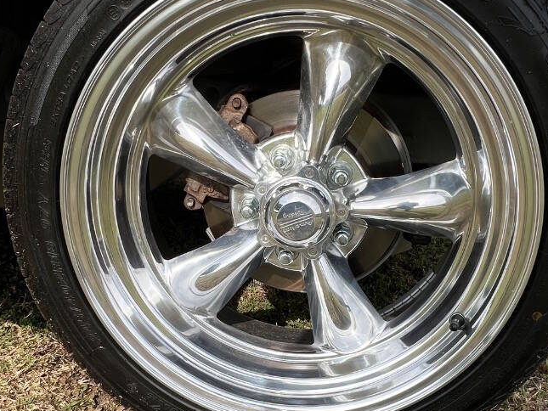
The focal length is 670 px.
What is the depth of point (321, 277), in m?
0.757
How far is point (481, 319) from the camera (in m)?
0.685
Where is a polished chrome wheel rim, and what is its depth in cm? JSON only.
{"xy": [302, 197], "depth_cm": 71.5}
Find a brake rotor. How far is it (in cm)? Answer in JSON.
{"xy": [364, 149], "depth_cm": 80.4}
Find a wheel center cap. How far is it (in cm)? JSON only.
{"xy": [298, 214], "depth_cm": 71.6}
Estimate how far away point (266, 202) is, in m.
0.723
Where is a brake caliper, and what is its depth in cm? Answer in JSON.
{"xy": [205, 183], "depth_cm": 79.6}
